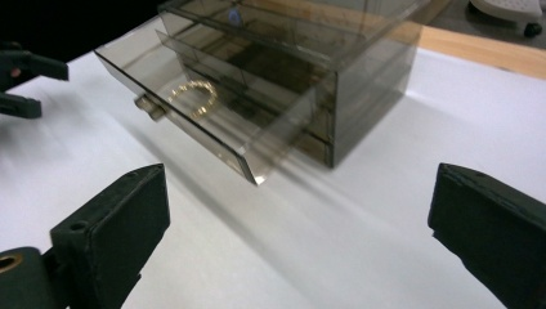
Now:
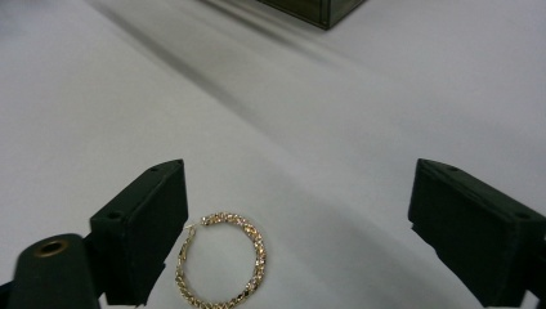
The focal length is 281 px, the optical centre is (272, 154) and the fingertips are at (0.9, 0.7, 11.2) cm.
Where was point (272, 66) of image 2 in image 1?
[287, 205]
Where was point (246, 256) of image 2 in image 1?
out of view
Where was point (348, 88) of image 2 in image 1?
[352, 231]
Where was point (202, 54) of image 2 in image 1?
[226, 189]
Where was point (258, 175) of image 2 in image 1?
out of view
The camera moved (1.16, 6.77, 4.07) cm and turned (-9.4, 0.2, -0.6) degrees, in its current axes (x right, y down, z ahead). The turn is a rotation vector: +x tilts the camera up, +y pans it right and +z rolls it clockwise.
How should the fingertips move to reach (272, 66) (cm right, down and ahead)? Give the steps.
Match in image 1: (287, 205)
Lens distortion: small
Without the rotation = (287, 205) rotated by (9.4, -0.2, 0.6) degrees = (285, 158)
Parallax in y = 158 - 66 = 92 px
Pixels from centre = 158 - 154 = 4 px
Depth = (focal length * move down - pixels from centre * move ahead) / parallax = (281 * 6.77 - 4 * 4.07) / 92 = (1902.37 - 16.28) / 92 = 1886.09 / 92 = 20.5 cm
Right of the camera = (x - centre x) * depth / focal length = (272 - 272) * 20.5 / 281 = 0.0 cm
Down from the camera = (y - centre y) * depth / focal length = (66 - 154) * 20.5 / 281 = -6.4 cm
Offset = (right, down, depth) - fingertips = (0.0, -6.4, 20.5) - (0.9, 0.7, 11.2) = (-0.9, -7.1, 9.3) cm
Is that point where the fingertips would close? no
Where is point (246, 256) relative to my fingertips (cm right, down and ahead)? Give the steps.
Match in image 1: out of view, so can't triangulate
Depth by eye ≈ 13.4 cm
Right of the camera = (x - centre x) * depth / focal length = (246 - 272) * 13.4 / 281 = -1.2 cm
Down from the camera = (y - centre y) * depth / focal length = (256 - 154) * 13.4 / 281 = 4.9 cm
Offset = (right, down, depth) - fingertips = (-1.2, 4.9, 13.4) - (0.9, 0.7, 11.2) = (-2.1, 4.2, 2.2) cm
Is that point where the fingertips would close? no
